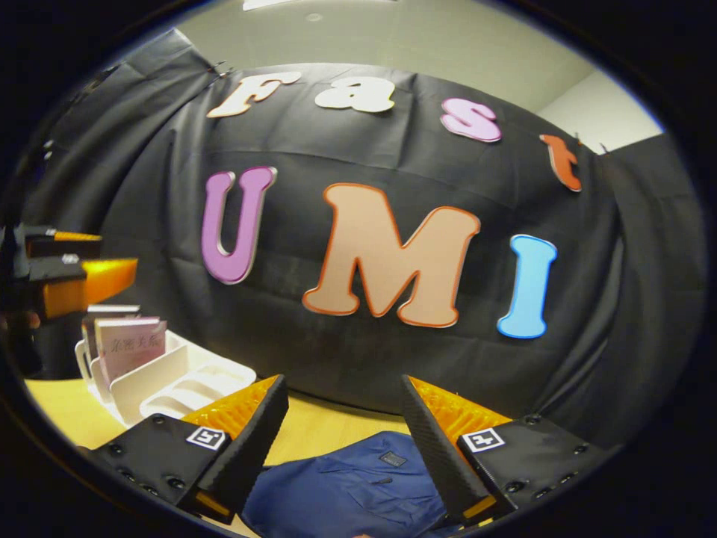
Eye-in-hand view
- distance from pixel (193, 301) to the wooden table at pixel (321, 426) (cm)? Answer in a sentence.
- The segment joining pixel (193, 301) and the wooden table at pixel (321, 426) has a length of 49.9 cm.
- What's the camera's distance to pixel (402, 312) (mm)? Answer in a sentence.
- From the viewpoint of this photo, pixel (402, 312) is 529 mm away.
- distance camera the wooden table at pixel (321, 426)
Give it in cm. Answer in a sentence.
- Seen from the camera, the wooden table at pixel (321, 426) lies at a depth of 47.5 cm.
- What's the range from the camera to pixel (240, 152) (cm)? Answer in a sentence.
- The distance between the lens and pixel (240, 152) is 53.7 cm.
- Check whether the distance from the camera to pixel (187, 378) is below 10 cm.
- no
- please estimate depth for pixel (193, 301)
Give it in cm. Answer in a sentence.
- The distance between the lens and pixel (193, 301) is 53.3 cm.
